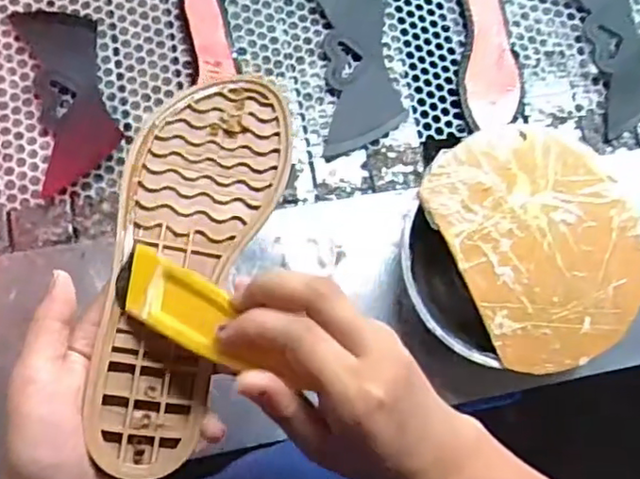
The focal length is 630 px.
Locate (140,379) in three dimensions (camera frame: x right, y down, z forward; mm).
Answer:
(-90, 71, 315)

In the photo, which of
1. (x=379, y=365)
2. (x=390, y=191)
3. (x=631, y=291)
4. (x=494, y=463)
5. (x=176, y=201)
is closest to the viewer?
(x=379, y=365)

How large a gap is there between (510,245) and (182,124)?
0.357m

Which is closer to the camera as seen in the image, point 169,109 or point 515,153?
point 169,109

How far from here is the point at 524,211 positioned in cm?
62.1

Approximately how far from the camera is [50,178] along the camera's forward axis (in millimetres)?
690

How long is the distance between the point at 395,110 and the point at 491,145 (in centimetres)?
14.0

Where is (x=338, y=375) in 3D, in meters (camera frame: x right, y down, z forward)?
(0.008, 0.058, 0.263)

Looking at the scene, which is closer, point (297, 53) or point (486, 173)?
point (486, 173)

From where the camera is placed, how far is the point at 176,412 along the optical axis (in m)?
0.314

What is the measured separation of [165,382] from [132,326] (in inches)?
1.31

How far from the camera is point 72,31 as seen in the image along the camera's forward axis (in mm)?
726

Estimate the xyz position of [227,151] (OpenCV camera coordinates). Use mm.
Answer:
(-56, -53, 386)

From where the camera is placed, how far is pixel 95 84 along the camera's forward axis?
0.720m

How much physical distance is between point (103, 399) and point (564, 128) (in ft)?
2.068

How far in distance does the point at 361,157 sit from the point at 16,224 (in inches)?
15.07

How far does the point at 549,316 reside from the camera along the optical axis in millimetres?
601

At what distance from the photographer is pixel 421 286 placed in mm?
648

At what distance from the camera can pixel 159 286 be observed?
1.047ft

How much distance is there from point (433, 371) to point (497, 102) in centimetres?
32.9

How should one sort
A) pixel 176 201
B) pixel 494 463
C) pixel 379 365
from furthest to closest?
1. pixel 176 201
2. pixel 494 463
3. pixel 379 365

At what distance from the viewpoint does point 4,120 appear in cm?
70.0

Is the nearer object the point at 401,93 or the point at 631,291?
the point at 631,291
